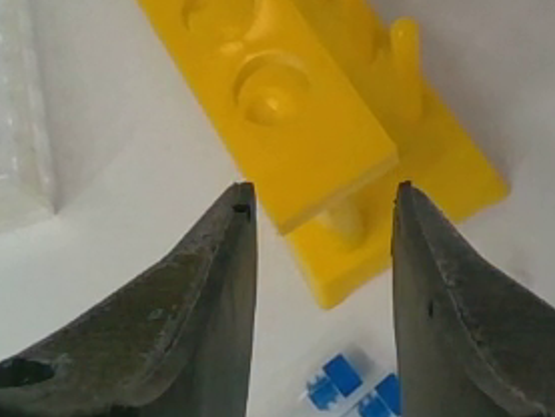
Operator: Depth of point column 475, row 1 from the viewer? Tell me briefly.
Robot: Roughly 33.3 cm from the viewpoint.
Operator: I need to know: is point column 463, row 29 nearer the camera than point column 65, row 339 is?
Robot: No
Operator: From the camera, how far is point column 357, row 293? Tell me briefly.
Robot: 30.8 cm or so.
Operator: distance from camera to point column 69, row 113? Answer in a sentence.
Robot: Its depth is about 35.3 cm.
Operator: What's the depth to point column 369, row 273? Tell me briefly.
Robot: Somewhere near 30.4 cm.
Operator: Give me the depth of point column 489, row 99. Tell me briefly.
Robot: Approximately 31.9 cm.
